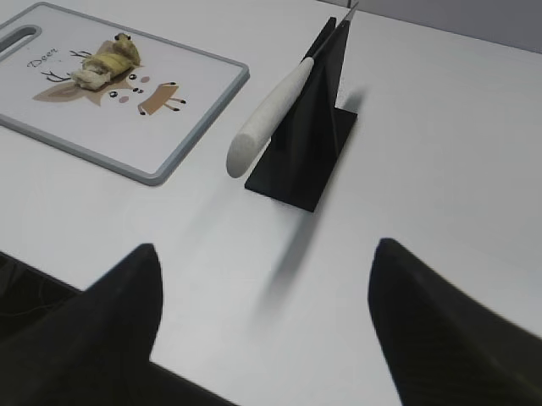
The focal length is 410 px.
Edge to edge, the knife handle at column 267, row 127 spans 2 cm.
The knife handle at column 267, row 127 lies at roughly 29 cm from the camera.
